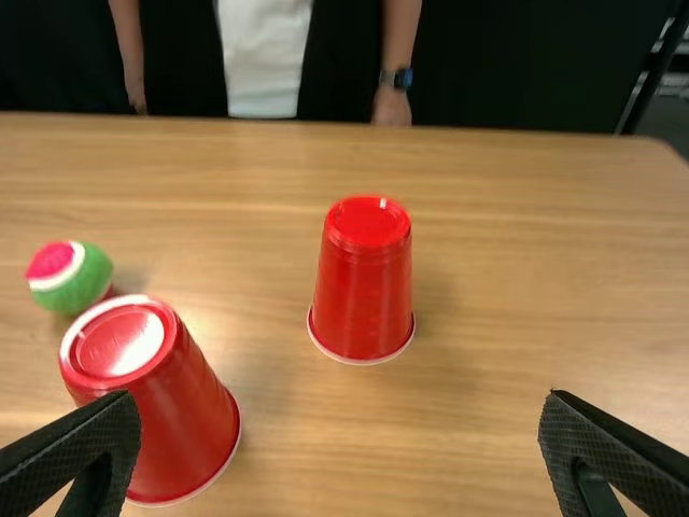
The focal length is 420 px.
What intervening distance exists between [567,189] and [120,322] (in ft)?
1.77

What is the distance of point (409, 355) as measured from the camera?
35.5 centimetres

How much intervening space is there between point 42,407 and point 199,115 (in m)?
0.56

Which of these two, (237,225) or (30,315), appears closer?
(30,315)

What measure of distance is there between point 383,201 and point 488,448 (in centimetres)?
19.6

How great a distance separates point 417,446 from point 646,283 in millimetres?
305

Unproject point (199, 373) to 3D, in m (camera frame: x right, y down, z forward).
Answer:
(-0.082, 0.067, 0.247)

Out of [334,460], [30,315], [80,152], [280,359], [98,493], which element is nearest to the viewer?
[98,493]

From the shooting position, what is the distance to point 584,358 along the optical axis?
35.5cm

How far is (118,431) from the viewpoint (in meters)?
0.09

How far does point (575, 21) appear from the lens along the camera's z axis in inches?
25.67

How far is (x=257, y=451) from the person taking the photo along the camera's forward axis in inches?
11.63

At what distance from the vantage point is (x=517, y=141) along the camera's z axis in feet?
2.09

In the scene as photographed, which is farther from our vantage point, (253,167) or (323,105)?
(323,105)

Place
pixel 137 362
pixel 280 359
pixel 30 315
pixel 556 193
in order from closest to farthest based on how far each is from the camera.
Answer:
pixel 137 362, pixel 280 359, pixel 30 315, pixel 556 193

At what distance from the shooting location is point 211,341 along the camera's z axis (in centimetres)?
36.4

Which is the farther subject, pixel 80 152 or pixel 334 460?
pixel 80 152

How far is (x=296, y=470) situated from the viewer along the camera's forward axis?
286mm

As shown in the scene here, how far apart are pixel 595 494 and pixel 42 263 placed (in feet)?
1.31

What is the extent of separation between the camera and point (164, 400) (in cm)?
22.4

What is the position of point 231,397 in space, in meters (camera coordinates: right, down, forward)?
(-0.081, 0.106, 0.320)

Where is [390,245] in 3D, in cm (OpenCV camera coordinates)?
(3.6, -1.1, 28.9)

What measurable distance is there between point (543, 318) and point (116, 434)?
38.3 centimetres
